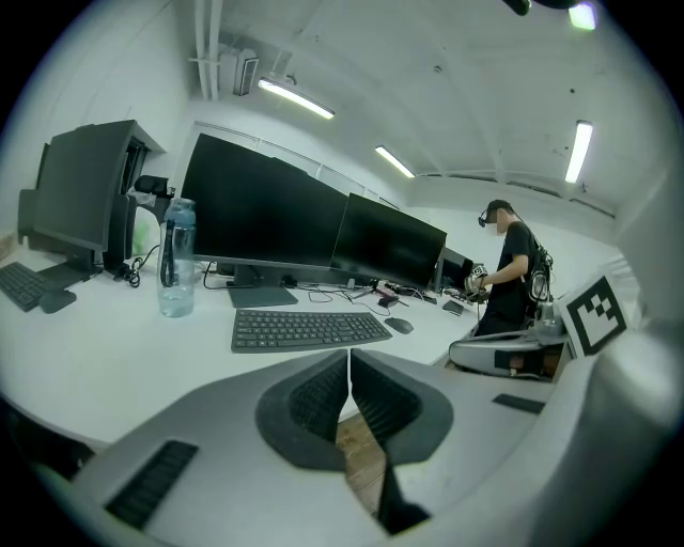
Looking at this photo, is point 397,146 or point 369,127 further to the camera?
point 397,146

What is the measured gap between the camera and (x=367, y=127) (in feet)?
8.94

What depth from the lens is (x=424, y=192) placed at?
3.85m

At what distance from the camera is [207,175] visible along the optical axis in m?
0.29

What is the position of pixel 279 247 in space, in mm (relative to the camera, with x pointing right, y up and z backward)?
(-213, 82, -499)

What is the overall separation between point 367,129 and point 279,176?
381.4 centimetres

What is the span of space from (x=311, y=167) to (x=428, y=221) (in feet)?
9.88

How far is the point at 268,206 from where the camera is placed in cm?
43.1

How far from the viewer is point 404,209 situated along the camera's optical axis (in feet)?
14.06

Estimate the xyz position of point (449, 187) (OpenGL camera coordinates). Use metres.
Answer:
(2.598, 2.134, -3.355)

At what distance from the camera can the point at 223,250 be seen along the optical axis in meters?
0.38

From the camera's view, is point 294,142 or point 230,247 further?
point 294,142

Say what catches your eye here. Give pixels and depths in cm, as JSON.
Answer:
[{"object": "mouse", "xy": [399, 326], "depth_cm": 53.3}, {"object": "keyboard", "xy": [310, 328], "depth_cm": 38.0}]

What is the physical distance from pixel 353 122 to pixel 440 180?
258.1cm

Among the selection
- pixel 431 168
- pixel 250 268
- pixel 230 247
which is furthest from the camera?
pixel 431 168

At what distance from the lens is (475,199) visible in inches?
114.16

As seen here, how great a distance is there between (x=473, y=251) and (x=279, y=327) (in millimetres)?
3901

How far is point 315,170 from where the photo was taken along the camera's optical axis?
8.944 feet
